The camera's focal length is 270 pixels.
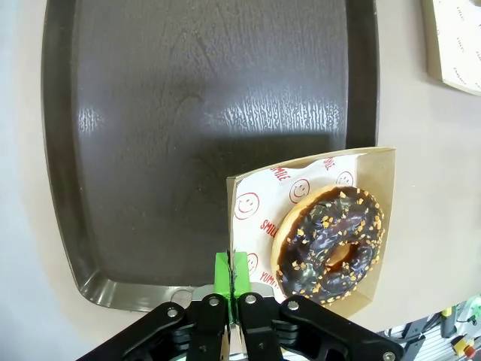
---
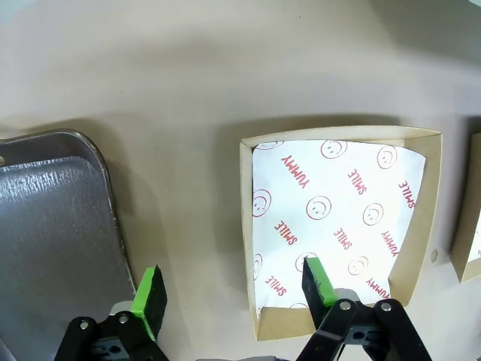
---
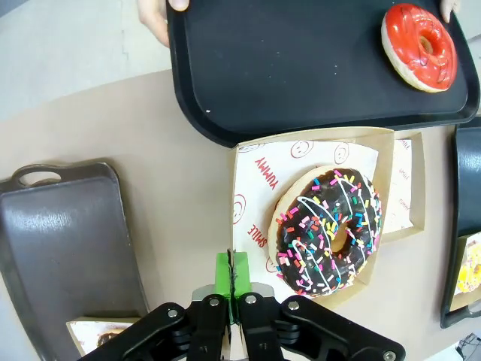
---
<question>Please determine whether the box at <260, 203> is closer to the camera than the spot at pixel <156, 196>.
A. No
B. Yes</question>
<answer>B</answer>
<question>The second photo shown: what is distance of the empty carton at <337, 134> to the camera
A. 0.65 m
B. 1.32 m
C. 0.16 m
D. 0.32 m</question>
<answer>C</answer>
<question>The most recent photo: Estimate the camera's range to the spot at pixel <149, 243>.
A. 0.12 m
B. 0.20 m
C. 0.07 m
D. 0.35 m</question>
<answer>D</answer>
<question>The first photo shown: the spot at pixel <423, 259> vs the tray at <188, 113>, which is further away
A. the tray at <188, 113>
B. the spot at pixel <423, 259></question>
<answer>B</answer>
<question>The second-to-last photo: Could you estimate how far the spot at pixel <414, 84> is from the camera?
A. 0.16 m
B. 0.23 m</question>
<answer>A</answer>
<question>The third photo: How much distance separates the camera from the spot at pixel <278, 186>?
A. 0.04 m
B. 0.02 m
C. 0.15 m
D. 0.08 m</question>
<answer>C</answer>
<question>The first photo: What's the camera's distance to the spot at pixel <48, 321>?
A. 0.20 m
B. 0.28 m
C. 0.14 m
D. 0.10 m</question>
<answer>B</answer>
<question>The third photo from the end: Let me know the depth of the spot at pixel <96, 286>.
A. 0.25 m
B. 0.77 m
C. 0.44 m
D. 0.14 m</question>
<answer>A</answer>
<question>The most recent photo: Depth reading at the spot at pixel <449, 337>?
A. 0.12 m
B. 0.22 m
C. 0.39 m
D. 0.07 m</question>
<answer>C</answer>
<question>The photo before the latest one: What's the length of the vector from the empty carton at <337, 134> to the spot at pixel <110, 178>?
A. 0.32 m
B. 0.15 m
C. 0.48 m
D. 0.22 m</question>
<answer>B</answer>
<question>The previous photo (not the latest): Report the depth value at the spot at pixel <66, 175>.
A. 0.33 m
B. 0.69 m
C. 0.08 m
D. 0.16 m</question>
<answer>D</answer>
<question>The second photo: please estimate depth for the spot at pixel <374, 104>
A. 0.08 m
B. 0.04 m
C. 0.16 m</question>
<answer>C</answer>
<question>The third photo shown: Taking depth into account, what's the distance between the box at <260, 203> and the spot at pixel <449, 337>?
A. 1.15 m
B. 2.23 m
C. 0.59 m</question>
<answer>C</answer>
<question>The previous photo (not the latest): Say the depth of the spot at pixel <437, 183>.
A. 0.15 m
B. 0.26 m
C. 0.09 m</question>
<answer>A</answer>
